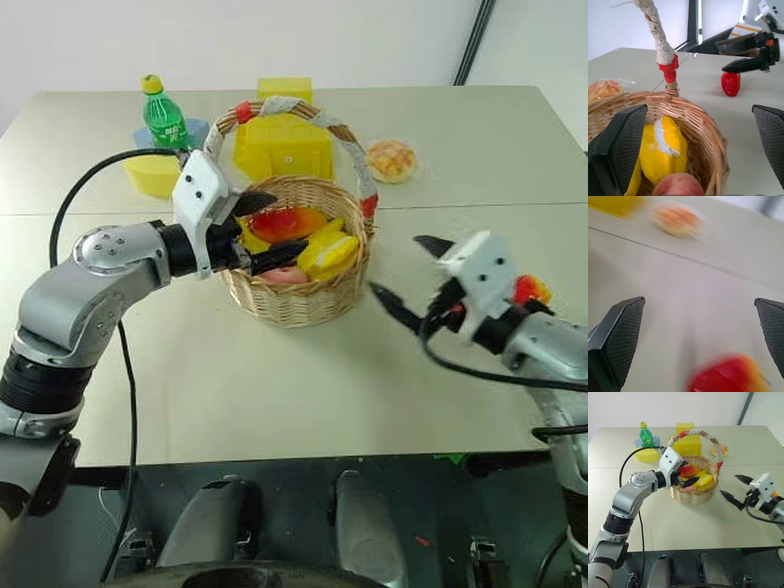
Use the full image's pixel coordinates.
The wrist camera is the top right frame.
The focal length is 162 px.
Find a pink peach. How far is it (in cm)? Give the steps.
Pixel: (679, 186)
Edge pixels: (658, 184), (700, 184)
Apparent size = 700 - 658 = 42 px
Real size ≈ 4.2 cm
Depth = focal length * real size / apparent size = 162 * 4.2 / 42 = 16.2 cm
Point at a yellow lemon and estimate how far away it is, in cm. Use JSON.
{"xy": [664, 151], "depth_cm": 19.6}
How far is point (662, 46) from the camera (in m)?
0.165
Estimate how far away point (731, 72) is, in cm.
33.1
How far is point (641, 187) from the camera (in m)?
0.211
